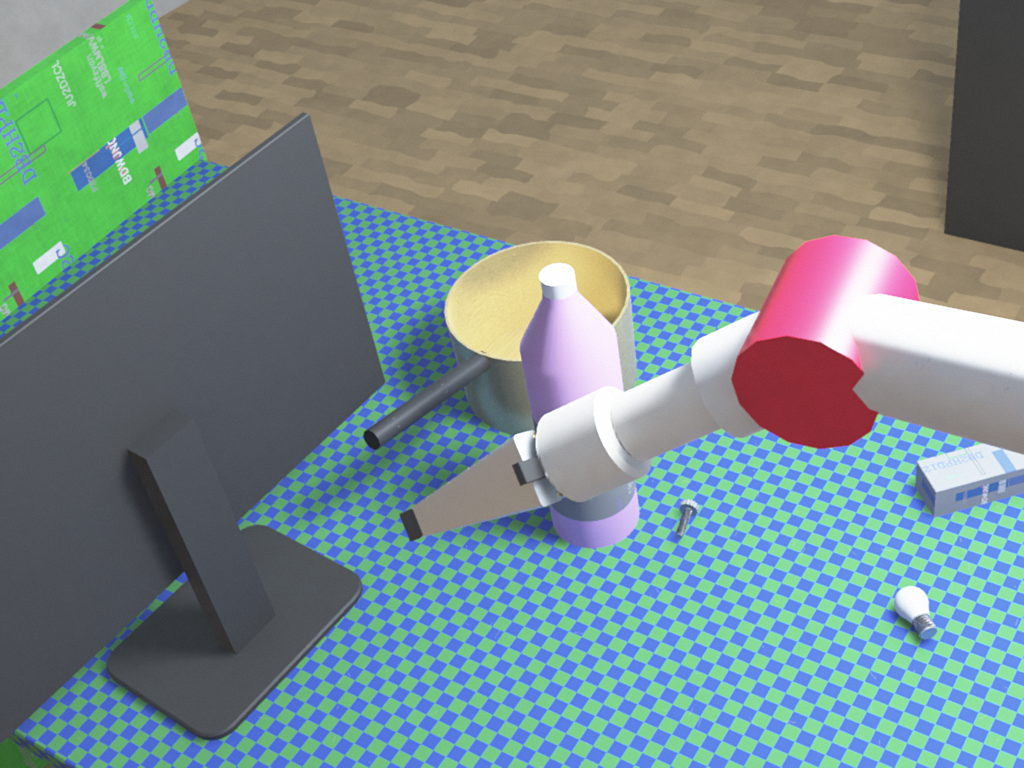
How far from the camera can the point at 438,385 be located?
142.4 cm

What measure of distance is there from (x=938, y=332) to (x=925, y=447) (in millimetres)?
757

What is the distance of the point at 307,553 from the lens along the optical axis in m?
1.443

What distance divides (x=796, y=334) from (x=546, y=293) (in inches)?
19.71

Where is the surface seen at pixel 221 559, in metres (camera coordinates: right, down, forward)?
(-0.265, 0.160, 1.297)

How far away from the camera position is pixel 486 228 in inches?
116.82

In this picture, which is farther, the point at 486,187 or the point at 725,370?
the point at 486,187

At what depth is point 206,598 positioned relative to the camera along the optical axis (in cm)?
130.9

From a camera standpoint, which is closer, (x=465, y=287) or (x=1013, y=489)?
(x=1013, y=489)

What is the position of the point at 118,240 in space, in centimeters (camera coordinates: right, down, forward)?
(-53.4, -19.5, 193.0)

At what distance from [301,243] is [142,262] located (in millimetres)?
180

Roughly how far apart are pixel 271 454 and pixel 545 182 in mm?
1808

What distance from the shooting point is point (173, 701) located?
4.366 feet

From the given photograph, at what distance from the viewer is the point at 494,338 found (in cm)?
165.1

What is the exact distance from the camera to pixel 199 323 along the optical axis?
1.215m

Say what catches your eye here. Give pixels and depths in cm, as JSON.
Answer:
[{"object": "bulb", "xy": [915, 610], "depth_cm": 126.4}, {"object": "bolt", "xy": [687, 512], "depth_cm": 140.4}]

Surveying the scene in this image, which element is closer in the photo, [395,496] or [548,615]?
[548,615]

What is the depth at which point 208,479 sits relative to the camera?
4.096ft
